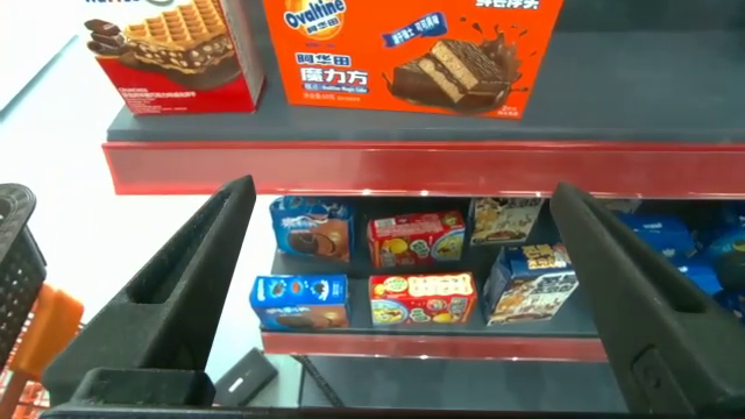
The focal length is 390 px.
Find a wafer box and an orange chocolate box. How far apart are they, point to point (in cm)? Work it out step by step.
Wafer box: pixel (169, 52), depth ≈ 22.3 cm
Orange chocolate box: pixel (408, 58), depth ≈ 21.7 cm
Gap in the image plane ≈ 13.9 cm
Depth gap = 22.3 − 21.7 = 0.6 cm
Total distance = √(gap in the image plane² + depth gap²) = √(13.9² + 0.6²) = 13.9 cm
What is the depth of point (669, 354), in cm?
7.6
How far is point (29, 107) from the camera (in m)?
1.497
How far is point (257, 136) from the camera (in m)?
0.249
